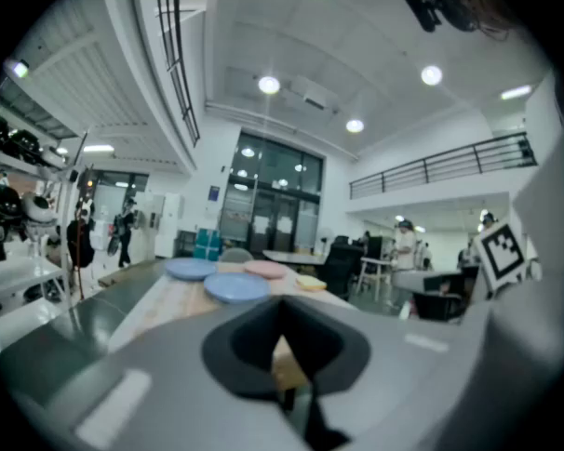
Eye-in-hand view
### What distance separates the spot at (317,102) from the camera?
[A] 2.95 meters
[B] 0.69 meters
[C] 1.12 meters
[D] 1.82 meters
[A] 2.95 meters

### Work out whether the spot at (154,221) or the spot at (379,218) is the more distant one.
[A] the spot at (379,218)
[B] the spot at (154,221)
[A] the spot at (379,218)

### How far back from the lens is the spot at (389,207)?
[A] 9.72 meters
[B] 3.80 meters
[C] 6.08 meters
[B] 3.80 meters

